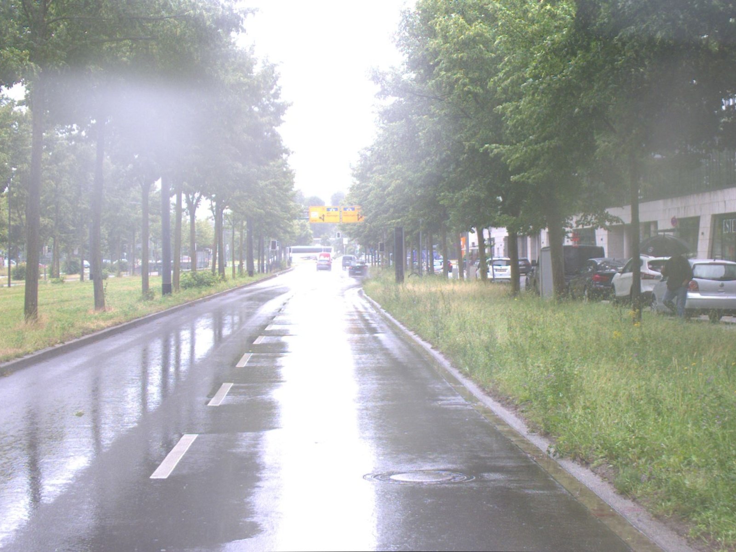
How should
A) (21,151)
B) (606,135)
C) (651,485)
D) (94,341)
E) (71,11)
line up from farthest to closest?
(21,151)
(71,11)
(606,135)
(94,341)
(651,485)

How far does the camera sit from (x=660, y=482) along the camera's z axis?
901cm

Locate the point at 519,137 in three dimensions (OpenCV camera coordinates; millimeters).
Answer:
(3648, -3326, 37942)

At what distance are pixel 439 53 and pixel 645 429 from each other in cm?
3026

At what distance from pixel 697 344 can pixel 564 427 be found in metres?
9.47

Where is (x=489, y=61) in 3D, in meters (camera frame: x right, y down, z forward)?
(2.94, -5.15, 38.02)

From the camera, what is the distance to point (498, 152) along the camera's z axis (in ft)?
128

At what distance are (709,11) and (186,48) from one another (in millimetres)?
13237

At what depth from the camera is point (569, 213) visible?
40798 mm

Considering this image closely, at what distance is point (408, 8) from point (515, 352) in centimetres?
2011

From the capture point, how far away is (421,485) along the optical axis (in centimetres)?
1111

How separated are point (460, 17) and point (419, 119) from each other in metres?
3.66

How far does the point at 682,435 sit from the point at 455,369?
14801 mm

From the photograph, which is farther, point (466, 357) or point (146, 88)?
point (146, 88)

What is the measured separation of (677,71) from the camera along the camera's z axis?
23088 millimetres

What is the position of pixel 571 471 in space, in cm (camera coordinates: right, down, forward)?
(157, 151, 1219)

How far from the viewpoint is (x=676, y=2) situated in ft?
74.5

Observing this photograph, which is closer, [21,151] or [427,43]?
[427,43]

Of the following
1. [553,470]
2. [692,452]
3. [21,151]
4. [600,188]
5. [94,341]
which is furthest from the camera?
[21,151]

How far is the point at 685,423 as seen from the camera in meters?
12.1

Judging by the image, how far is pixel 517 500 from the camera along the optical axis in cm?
3852

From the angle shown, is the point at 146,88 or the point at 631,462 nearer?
the point at 631,462

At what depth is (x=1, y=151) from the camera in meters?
78.2
